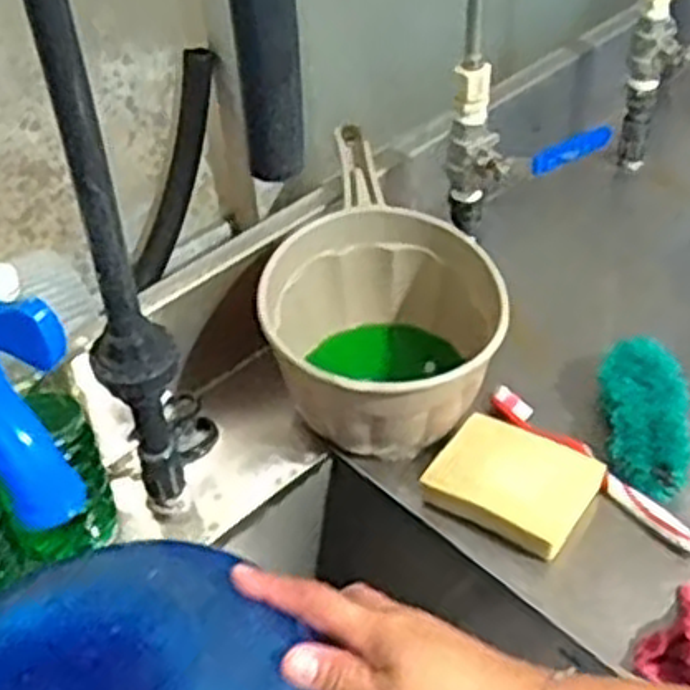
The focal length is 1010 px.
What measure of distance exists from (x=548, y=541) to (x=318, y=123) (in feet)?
1.36

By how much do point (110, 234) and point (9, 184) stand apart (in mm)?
242

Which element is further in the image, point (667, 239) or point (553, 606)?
point (667, 239)

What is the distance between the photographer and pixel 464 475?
683mm

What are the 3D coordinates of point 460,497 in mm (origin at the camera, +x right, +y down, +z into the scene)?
(78, 101, 676)

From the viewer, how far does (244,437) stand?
2.580 feet

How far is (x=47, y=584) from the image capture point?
0.57m

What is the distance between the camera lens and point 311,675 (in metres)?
0.47

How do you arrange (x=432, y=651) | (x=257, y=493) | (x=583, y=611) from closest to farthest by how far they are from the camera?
(x=432, y=651)
(x=583, y=611)
(x=257, y=493)

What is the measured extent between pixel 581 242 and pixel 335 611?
23.58 inches

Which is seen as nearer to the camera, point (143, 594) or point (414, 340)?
point (143, 594)

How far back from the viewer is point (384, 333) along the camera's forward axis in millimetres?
810

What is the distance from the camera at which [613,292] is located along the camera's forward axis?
38.98 inches

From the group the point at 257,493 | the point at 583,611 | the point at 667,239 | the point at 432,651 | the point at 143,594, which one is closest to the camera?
the point at 432,651

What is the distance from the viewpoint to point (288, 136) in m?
0.32

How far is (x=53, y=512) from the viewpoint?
0.989 ft

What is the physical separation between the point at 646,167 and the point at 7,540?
2.157 feet

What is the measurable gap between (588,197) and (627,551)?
1.398 ft

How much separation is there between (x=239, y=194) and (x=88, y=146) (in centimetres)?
35.8

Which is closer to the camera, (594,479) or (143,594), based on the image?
(143,594)

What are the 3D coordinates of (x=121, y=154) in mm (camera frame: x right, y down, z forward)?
(-175, -149, 792)

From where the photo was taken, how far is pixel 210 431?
0.76 metres

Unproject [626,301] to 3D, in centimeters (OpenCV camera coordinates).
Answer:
(27.8, -4.3, 98.6)
